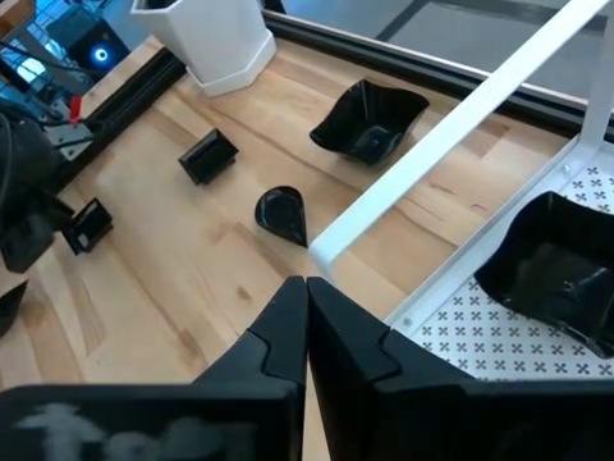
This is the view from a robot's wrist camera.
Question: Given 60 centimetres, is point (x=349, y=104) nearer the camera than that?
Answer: yes

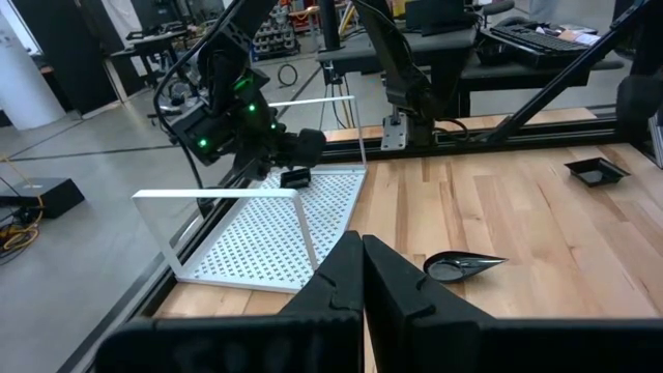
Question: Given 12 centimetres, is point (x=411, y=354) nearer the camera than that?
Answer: yes

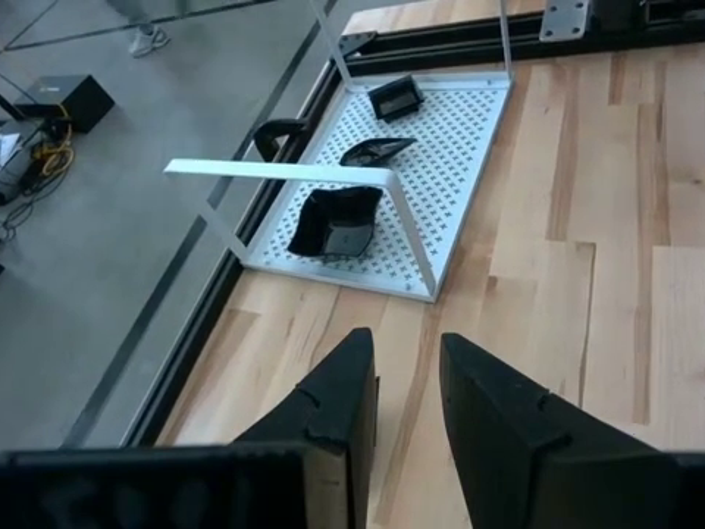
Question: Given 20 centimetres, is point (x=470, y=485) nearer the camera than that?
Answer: yes

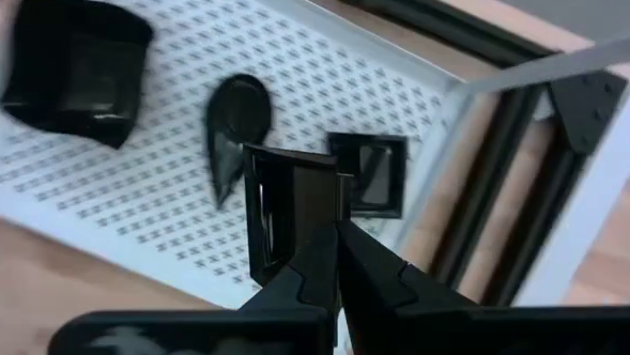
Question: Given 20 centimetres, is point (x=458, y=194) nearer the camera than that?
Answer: no

